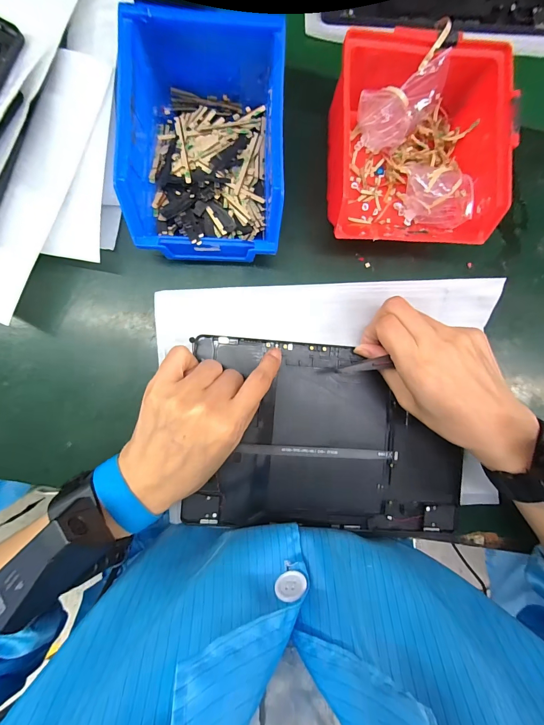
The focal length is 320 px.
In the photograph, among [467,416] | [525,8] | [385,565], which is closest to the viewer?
[467,416]

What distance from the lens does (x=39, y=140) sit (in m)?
0.236

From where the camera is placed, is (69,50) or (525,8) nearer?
(69,50)

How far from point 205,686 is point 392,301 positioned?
0.243 metres

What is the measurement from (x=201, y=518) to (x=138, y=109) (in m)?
0.302

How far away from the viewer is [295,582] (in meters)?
0.199

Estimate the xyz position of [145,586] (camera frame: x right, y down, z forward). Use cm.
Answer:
(-8.1, 14.4, 20.4)

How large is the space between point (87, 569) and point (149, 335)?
0.163 metres

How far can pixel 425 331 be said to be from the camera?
0.225m

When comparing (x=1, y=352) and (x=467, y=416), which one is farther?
(x=1, y=352)

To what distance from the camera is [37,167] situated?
237 mm

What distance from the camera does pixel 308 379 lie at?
0.277m

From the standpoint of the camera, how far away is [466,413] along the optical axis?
0.216 metres

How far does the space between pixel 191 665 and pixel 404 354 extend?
0.205 m

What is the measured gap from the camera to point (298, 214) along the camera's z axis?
0.911 feet

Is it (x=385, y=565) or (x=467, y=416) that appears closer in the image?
(x=467, y=416)

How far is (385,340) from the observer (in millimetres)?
234

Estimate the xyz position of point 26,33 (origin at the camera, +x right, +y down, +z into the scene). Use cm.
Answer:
(-16.8, -22.6, 21.9)

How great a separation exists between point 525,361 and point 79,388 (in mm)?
392

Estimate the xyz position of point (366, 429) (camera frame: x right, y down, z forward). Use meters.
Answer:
(0.083, 0.059, 0.279)

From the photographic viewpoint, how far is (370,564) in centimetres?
24.4

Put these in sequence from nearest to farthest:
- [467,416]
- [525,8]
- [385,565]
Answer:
[467,416]
[385,565]
[525,8]
